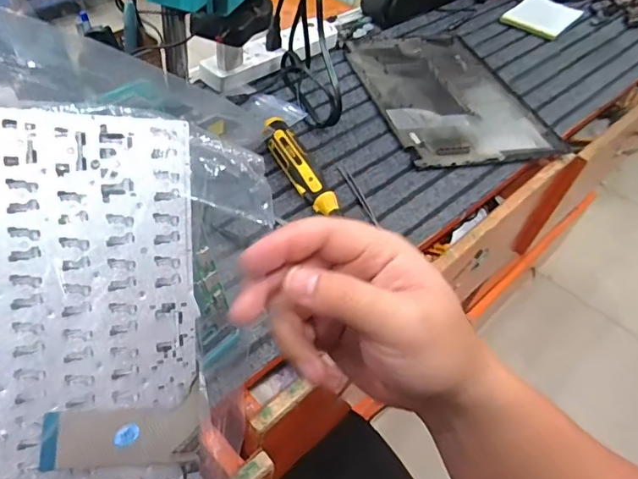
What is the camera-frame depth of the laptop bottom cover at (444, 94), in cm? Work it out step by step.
Edges: (347, 44), (566, 151)
Actual size across the line of sight: about 37.5 cm
Apparent size = sqrt((566 - 347)^2 + (151 - 44)^2) = 244 px
Focal length: about 500 px
Depth = focal length * actual size / apparent size = 500 * 37.5 / 244 = 76.8 cm
